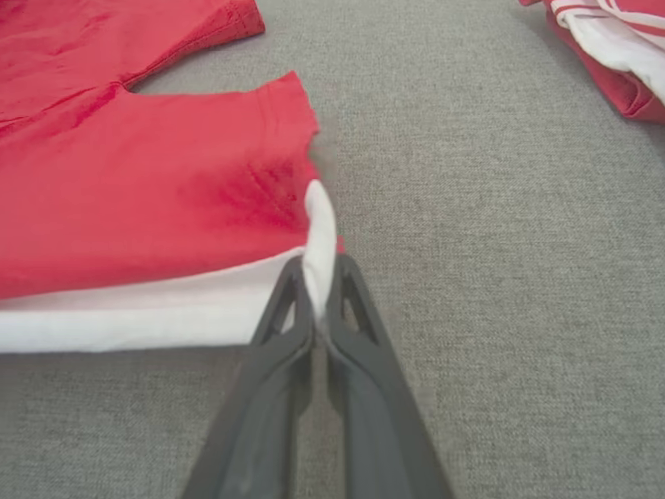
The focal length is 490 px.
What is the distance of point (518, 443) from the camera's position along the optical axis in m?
0.131

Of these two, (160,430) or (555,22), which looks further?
(555,22)

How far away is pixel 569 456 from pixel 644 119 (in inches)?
5.99

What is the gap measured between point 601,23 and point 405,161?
12.4 centimetres

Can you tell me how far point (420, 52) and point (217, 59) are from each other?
114 millimetres

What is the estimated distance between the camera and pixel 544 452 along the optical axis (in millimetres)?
129

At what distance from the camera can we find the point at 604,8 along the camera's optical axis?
0.764 feet

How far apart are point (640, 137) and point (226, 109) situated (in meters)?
0.184

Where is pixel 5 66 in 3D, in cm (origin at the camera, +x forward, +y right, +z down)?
(28.1, -18.7, -10.5)

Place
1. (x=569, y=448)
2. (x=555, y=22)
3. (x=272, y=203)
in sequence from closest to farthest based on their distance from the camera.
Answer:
(x=569, y=448)
(x=272, y=203)
(x=555, y=22)

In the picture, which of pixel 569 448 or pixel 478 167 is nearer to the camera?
pixel 569 448

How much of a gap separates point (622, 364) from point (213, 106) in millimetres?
203

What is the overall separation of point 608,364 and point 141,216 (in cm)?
16.3

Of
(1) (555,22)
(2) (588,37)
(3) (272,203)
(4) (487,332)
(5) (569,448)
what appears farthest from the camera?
(1) (555,22)

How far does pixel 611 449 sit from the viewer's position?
0.127m

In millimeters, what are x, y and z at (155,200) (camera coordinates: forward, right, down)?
(187, -67, -19)

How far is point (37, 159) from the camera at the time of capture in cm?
22.1

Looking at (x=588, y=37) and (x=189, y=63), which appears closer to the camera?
(x=588, y=37)

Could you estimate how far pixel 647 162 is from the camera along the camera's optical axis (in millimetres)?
193

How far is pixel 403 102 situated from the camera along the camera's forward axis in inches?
9.18

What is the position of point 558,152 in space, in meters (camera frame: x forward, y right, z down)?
(0.201, 0.093, -0.040)

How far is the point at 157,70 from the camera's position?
0.912ft

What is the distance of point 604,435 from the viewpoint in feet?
0.426
